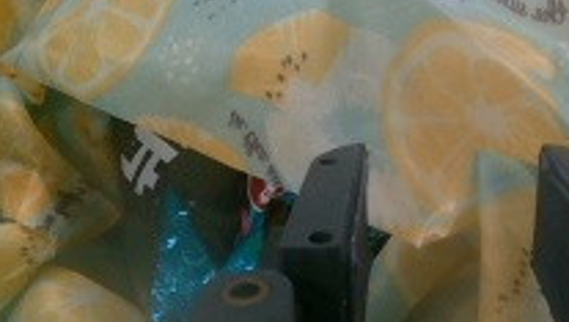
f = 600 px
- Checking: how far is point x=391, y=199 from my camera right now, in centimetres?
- 12.6 centimetres
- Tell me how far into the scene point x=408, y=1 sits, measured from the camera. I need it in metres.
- 0.135 metres
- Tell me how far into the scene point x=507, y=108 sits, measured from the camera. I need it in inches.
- 4.5 inches
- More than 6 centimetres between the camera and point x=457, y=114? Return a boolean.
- true
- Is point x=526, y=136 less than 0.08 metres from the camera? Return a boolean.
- false
